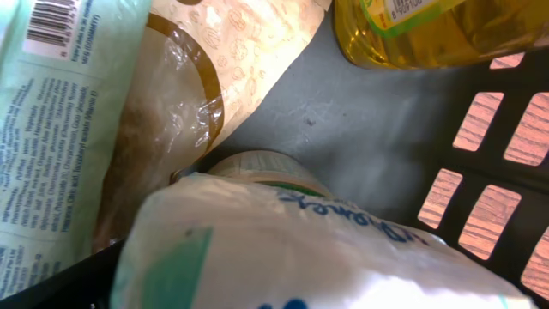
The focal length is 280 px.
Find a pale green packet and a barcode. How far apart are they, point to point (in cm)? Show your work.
Pale green packet: pixel (71, 39), depth ~ 7.5 cm
Barcode: pixel (54, 14), depth ~ 7.5 cm
Offset in the image plane ~ 0.8 cm
Depth offset = 7.5 - 7.5 = 0.0 cm
Total distance = sqrt(offset in the image plane**2 + depth offset**2) = sqrt(0.8**2 + 0.0**2) = 0.8 cm
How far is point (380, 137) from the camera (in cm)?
14.1
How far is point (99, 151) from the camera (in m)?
0.081
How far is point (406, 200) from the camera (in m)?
0.138
